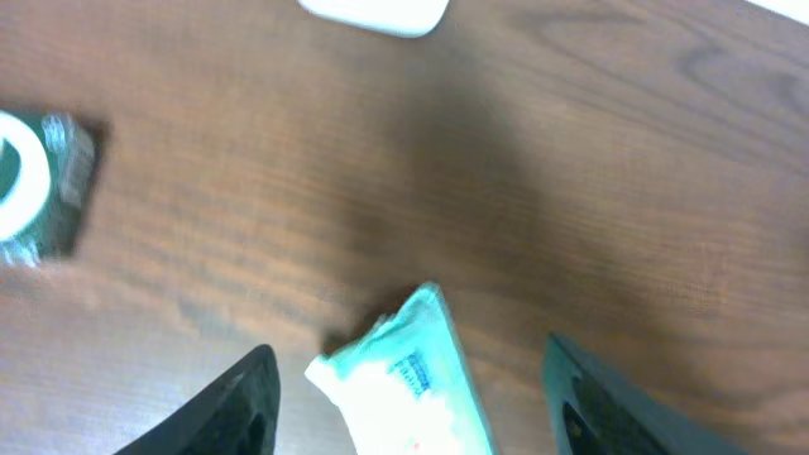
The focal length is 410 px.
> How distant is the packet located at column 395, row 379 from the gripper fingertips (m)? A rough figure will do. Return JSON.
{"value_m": 0.10}
